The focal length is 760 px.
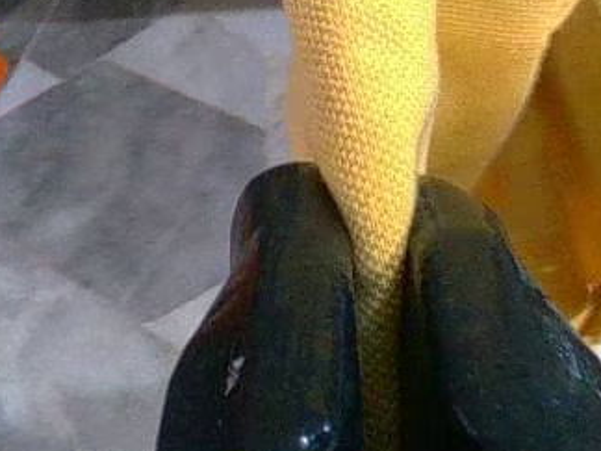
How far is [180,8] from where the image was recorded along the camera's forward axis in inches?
40.62

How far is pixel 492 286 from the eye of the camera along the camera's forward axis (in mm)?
68

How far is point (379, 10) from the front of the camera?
7.5cm

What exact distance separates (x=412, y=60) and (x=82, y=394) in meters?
0.82

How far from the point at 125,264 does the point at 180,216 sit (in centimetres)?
8.5

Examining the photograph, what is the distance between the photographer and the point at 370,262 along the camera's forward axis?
75 mm

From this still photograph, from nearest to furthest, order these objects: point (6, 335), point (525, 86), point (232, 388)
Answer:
point (232, 388) < point (525, 86) < point (6, 335)

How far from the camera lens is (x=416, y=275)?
0.234 ft

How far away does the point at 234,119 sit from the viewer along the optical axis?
93.2 cm

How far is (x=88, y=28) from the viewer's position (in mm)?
1056

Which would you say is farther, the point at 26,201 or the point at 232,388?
the point at 26,201

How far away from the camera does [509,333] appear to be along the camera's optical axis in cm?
6.5

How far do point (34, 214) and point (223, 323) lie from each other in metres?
0.94

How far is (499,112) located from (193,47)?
35.89 inches

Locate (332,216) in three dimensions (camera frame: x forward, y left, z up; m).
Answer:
(0.076, -0.003, 0.001)

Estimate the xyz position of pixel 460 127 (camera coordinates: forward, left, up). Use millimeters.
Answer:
(129, -28, 17)

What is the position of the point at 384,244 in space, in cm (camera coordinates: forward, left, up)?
(7.5, -0.8, -0.2)

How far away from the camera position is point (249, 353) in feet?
0.21

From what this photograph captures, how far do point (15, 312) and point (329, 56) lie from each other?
893mm

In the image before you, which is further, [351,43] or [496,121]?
[496,121]

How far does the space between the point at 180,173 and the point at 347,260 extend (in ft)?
2.83

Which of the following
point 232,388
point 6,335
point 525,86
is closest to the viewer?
point 232,388

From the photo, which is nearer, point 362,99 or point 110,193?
point 362,99
